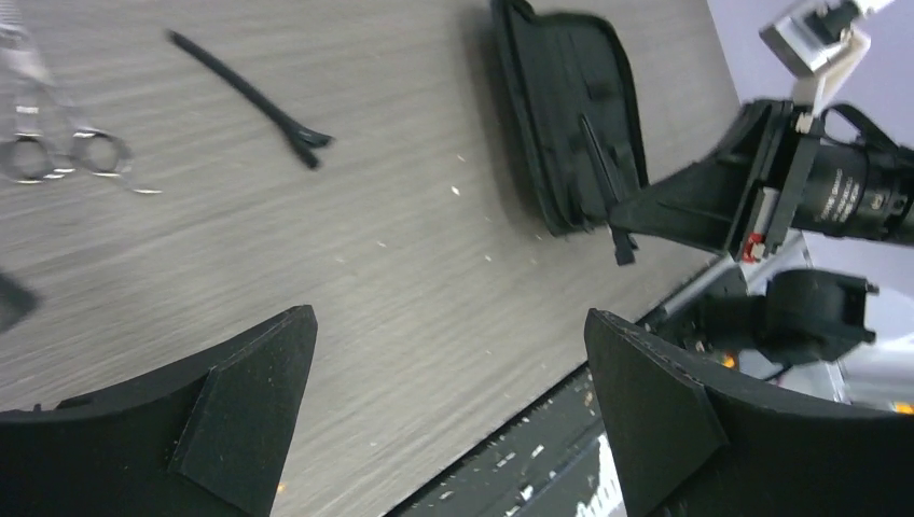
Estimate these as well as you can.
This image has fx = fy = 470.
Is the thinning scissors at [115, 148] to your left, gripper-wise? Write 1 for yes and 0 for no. 1
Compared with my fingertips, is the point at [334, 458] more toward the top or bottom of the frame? bottom
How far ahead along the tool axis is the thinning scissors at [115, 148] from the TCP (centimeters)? 13.4
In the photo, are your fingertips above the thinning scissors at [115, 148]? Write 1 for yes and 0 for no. 0
